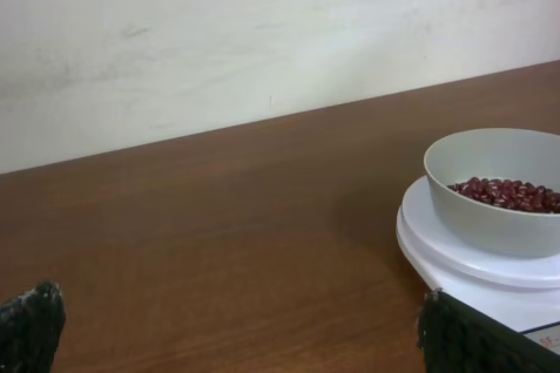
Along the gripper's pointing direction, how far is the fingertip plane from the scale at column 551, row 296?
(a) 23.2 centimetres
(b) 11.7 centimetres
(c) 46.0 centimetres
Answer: (b)
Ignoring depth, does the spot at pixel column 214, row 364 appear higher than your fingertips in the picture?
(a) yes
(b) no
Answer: (b)
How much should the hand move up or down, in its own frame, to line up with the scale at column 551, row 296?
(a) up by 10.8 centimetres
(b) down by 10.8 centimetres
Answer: (b)
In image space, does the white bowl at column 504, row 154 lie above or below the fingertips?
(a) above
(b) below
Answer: (a)
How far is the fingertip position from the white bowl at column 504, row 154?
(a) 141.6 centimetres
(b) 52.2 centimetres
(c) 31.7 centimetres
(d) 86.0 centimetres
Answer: (c)
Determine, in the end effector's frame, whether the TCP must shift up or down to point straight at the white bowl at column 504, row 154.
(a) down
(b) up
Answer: (a)
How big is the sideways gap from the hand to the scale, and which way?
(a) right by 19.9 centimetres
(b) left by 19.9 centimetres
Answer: (a)
